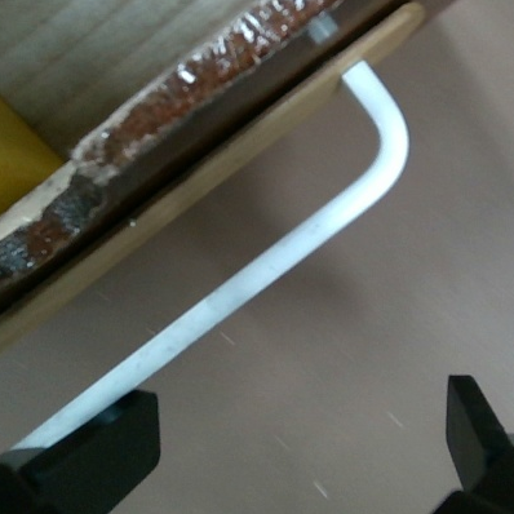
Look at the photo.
Prompt: my fingertips and the handle at (301, 251), less than 20 centimetres apart? Reply YES or NO.
Response: YES

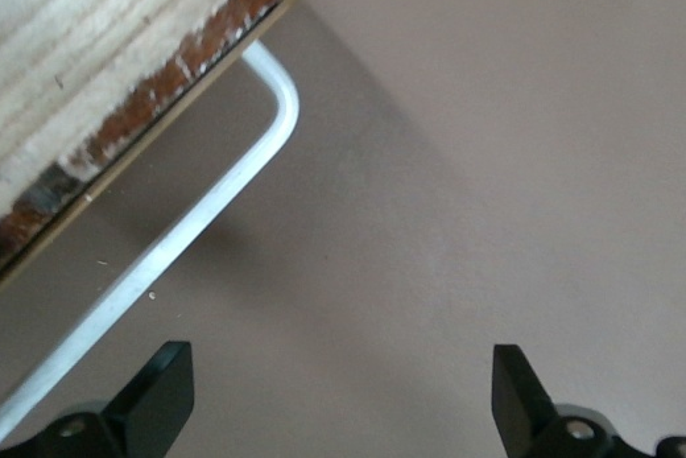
Prompt: my fingertips and the handle at (211, 207), less than 30 centimetres apart? Reply YES or NO.
Response: YES

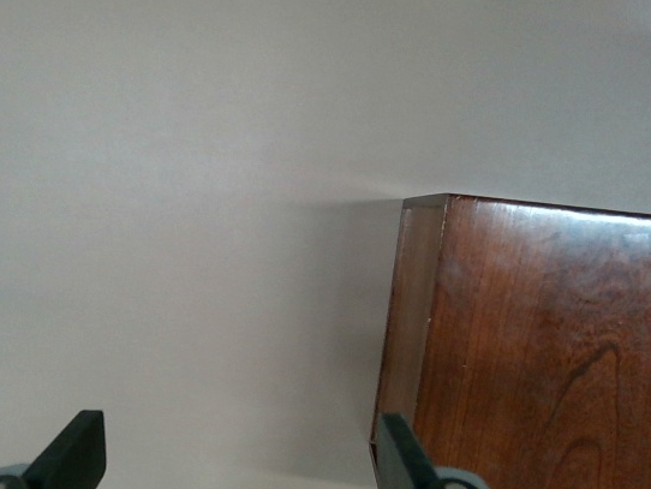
Prompt: my fingertips and the box at (531, 352), less than 20 centimetres apart? Reply YES or NO.
Response: NO

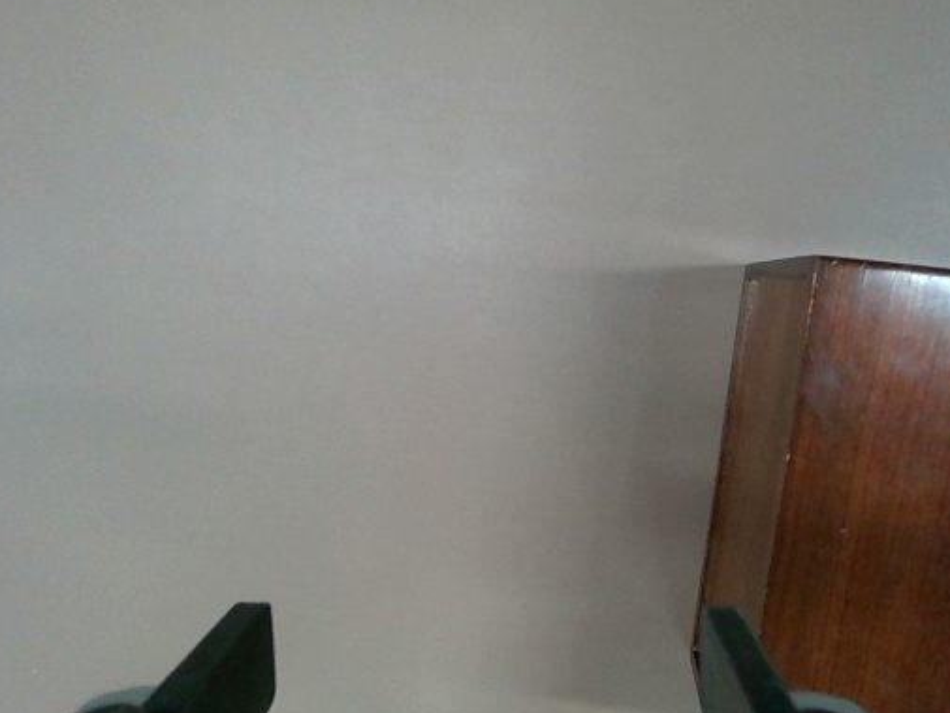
Prompt: my fingertips and the box at (943, 512), less than 17 centimetres apart? Reply YES or NO.
Response: NO

